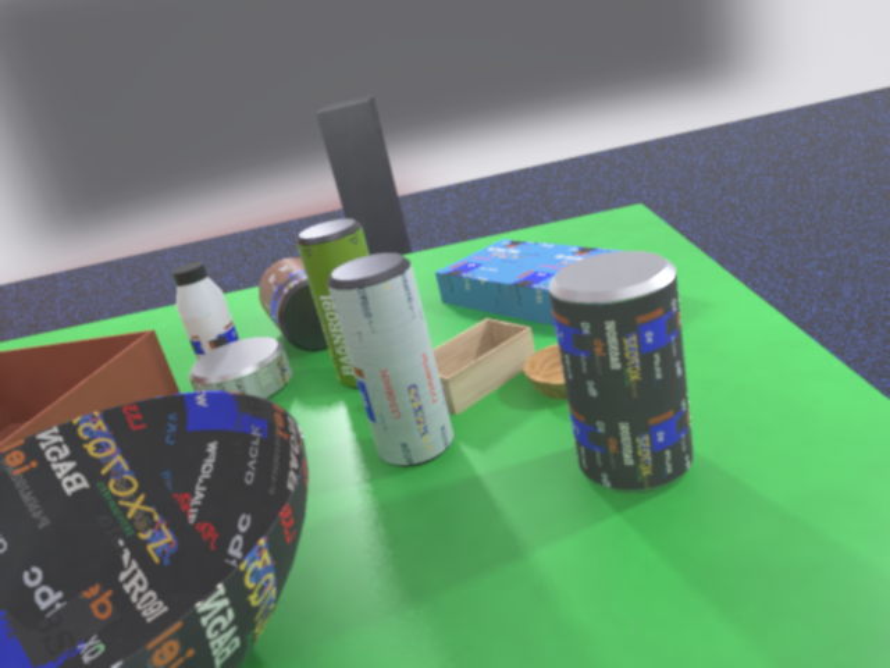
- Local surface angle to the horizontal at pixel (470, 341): 90 deg
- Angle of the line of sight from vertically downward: 68 deg
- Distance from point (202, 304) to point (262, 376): 0.110 meters
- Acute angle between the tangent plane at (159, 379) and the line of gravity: 0 deg
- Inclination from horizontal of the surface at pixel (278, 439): 70 deg
